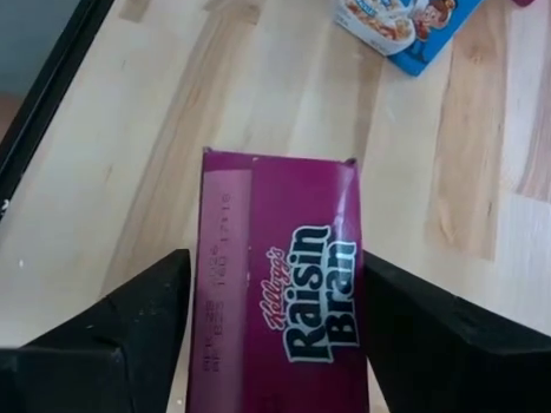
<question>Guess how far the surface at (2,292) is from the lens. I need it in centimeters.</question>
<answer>approx. 18.4 centimeters</answer>
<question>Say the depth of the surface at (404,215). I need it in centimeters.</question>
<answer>approx. 23.4 centimeters</answer>
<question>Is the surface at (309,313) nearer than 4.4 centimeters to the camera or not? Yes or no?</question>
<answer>no</answer>
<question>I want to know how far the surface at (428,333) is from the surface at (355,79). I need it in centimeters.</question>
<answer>approx. 21.6 centimeters</answer>
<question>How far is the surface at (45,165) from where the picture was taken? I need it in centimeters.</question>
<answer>approx. 20.7 centimeters</answer>
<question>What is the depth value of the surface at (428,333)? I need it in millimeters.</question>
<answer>approx. 72 millimeters</answer>
